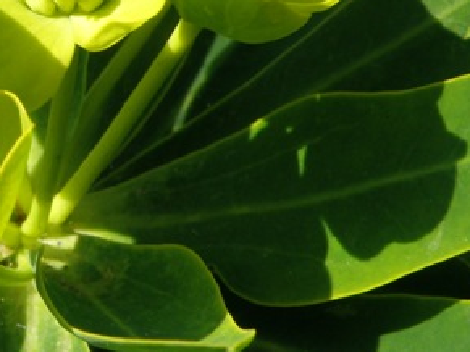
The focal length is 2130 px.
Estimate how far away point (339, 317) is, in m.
0.191
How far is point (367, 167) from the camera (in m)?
0.186
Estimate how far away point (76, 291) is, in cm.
18.8
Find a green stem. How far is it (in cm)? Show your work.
Location: (125, 121)
Edge pixels: (52, 225), (193, 25)
Size in pixels = √((193 − 52)² + (225 − 25)²) = 245 px
Physical size ≈ 2.2 cm
Depth = focal length × physical size ÷ size in pixels = 2130 × 2.2 ÷ 245 = 19.1 cm
